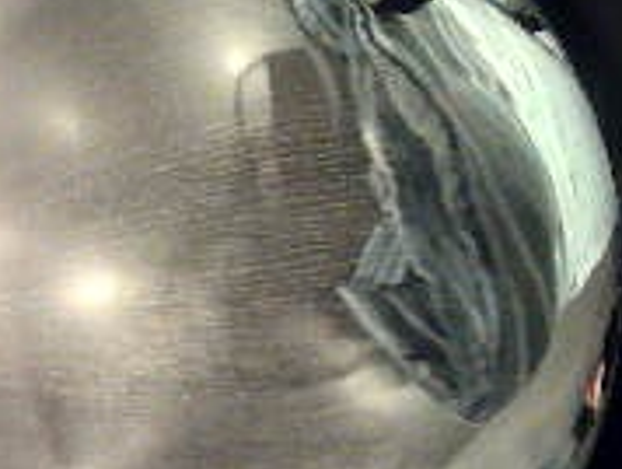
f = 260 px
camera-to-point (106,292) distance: 70 millimeters.
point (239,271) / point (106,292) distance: 49 millimeters.
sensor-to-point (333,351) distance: 92 millimeters.
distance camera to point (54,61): 64 millimeters.
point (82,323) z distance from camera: 67 millimeters.
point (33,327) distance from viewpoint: 59 millimeters.
